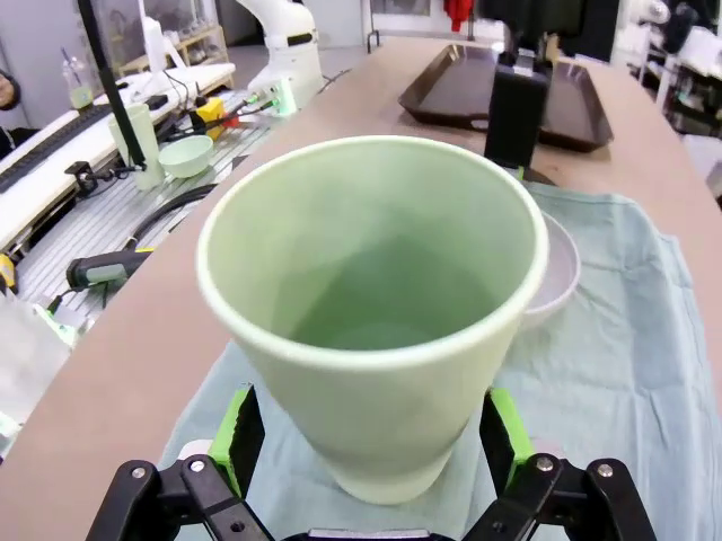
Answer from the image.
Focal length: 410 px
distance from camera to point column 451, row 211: 4.5 in
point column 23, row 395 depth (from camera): 13.8 in
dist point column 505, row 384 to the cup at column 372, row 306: 5.3 in
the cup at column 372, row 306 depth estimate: 5.6 in
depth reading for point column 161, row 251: 14.2 in
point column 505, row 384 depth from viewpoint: 9.1 in
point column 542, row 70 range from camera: 7.4 in
